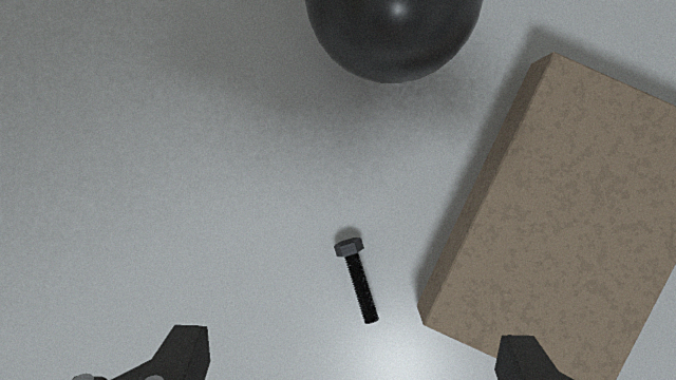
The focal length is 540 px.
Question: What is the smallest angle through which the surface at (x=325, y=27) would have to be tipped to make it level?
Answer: 63 deg.

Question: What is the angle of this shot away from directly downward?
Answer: 5 deg.

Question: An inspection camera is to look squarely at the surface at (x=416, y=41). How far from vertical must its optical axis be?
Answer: 48 deg.

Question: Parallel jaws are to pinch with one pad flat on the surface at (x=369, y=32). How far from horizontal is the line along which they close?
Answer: 51 deg.

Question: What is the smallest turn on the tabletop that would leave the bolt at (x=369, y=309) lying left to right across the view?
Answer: 73 deg.

